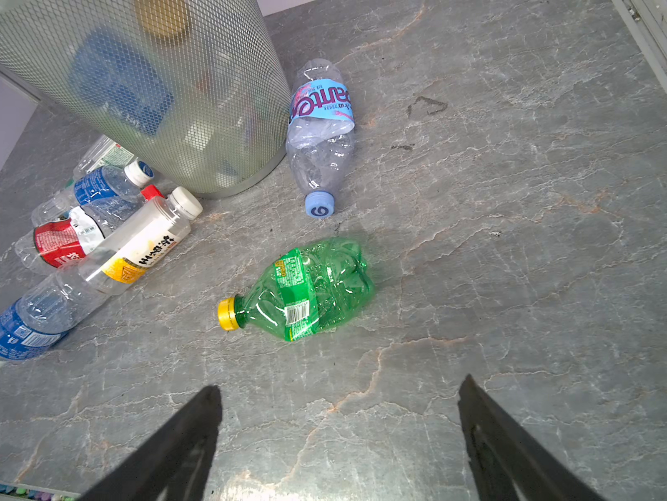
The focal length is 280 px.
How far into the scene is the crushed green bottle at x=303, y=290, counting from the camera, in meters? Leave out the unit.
0.279

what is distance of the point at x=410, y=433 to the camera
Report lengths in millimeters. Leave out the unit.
242

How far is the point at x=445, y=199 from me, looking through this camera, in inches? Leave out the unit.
12.0

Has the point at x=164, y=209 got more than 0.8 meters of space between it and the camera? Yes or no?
No.

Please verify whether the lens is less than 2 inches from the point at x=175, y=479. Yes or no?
No.

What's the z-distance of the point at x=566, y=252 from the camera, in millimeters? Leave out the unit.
253

